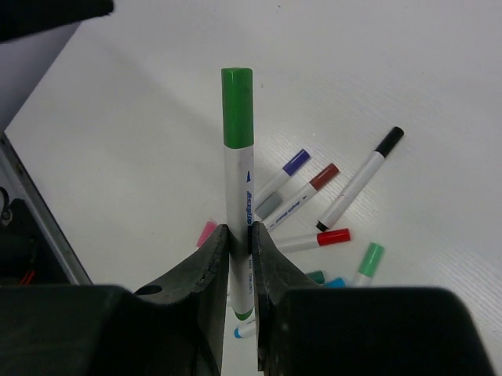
Operator: How wide do my fingers need to spread to hold the green cap located at (236,78), in inches?
Robot: 0.4 in
Operator: what length is the green cap located at (236,78)
Options: 0.6 in | 1.2 in
Robot: 1.2 in
Operator: What's the 3D distance the purple cap located at (302,157) to the green cap located at (236,78)?
Options: 4.2 in | 2.1 in | 8.5 in
Robot: 8.5 in
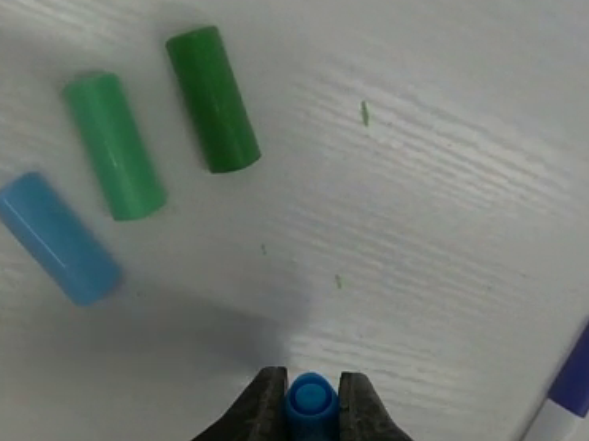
Operator: What's the 3D distance the blue pen cap located at (311,400) to the green cap located at (97,100)?
Options: 3.0 in | 5.0 in
Robot: 3.0 in
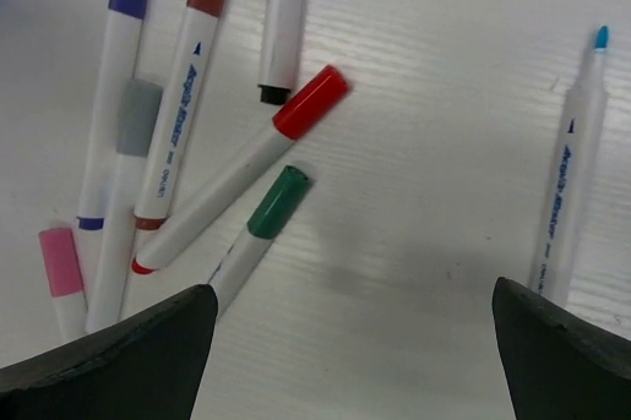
Operator: What's the 3D distance the green cap located at (289,187) to the red cap located at (327,87)?
Options: 3.0 in | 10.3 in | 5.5 in | 1.6 in
Robot: 1.6 in
